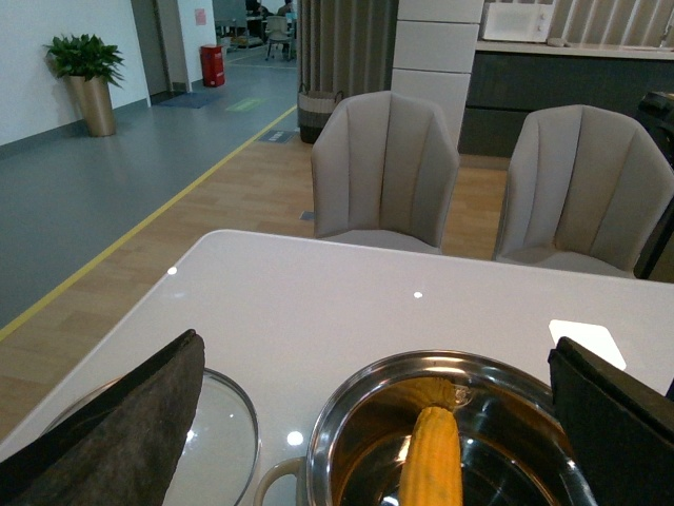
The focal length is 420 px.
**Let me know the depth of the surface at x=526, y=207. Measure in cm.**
132.2 centimeters

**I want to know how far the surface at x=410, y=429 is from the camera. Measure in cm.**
39.0 centimeters

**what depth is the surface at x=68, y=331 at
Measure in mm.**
1755 millimeters

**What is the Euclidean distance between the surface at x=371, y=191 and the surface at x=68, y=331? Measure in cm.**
139.1 centimeters

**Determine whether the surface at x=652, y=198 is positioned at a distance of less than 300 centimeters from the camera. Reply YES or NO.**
YES

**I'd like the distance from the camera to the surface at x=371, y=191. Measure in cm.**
145.9 centimeters

